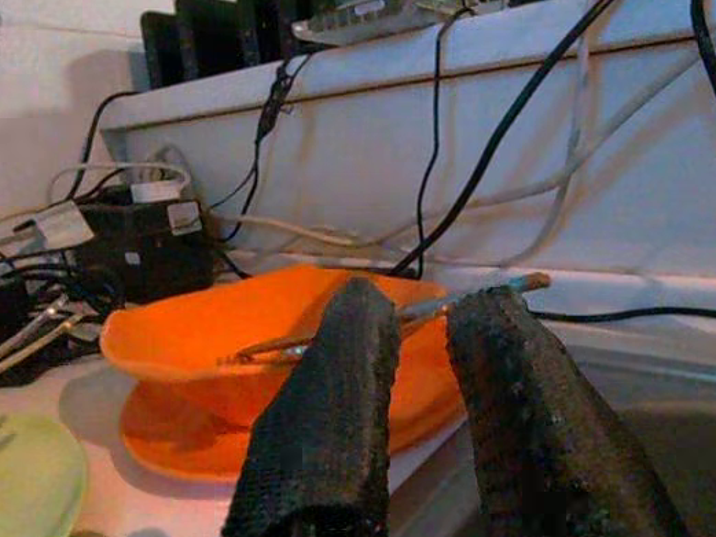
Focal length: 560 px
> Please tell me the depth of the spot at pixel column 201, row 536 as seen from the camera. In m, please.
0.23m.
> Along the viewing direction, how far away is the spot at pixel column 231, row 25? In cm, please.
68cm.
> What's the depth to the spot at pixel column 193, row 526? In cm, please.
24cm.
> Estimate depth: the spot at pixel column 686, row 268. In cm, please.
36cm.
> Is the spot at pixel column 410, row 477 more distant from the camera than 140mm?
Yes.
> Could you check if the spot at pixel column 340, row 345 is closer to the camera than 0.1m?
Yes.
